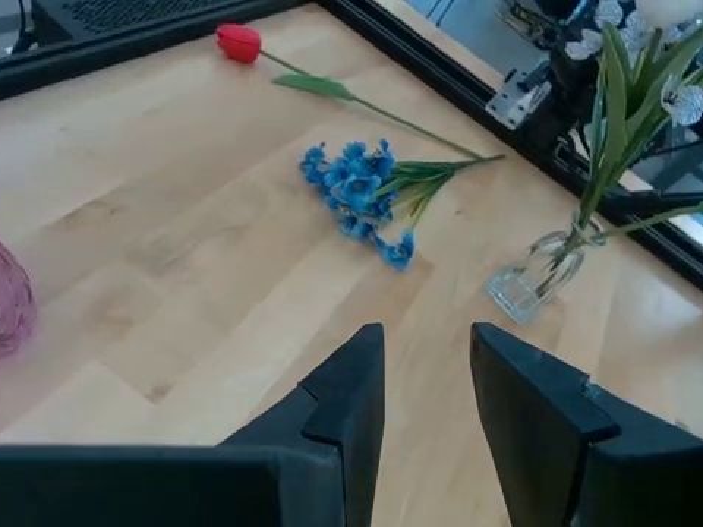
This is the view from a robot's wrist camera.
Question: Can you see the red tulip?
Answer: yes

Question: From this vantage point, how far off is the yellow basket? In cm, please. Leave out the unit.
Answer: no yellow basket in this image

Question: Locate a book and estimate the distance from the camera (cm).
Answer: book not visible

